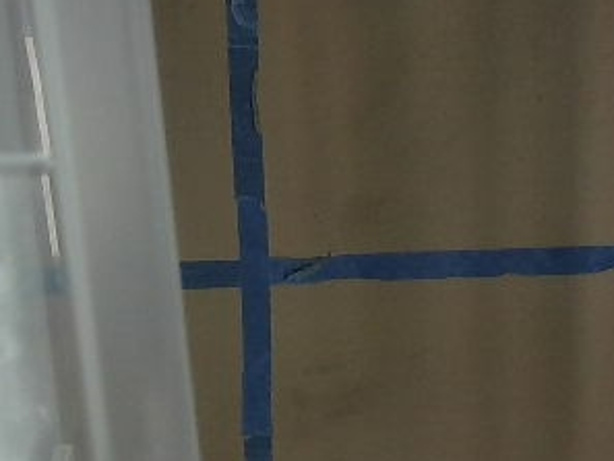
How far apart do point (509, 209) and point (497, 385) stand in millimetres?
65

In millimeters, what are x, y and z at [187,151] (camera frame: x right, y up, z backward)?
(-39, 26, -313)

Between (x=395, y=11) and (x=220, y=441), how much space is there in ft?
0.53

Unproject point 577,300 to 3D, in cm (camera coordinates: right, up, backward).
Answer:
(9.3, -2.4, -33.9)

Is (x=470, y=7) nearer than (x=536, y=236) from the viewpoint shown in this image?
Yes

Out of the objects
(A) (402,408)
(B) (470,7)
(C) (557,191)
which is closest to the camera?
(B) (470,7)

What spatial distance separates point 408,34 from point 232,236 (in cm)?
8.8

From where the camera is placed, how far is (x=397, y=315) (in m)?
0.34

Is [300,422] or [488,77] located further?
[300,422]

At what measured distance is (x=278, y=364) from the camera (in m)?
0.34

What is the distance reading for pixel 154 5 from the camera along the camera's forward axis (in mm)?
298

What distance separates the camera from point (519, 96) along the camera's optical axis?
0.32 m

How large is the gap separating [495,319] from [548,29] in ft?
0.33

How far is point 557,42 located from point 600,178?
1.92 inches

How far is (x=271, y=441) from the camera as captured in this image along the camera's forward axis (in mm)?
348

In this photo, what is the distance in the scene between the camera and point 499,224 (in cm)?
32.8

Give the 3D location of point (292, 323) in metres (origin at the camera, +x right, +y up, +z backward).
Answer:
(-0.005, -0.032, -0.334)

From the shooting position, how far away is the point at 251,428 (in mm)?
346

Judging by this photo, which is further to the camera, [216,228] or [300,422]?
[300,422]

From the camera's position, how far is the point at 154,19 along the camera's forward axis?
299 mm

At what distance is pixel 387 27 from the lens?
305 mm

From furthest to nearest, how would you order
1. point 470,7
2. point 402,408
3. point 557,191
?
1. point 402,408
2. point 557,191
3. point 470,7

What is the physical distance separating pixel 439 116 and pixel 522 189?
0.04m
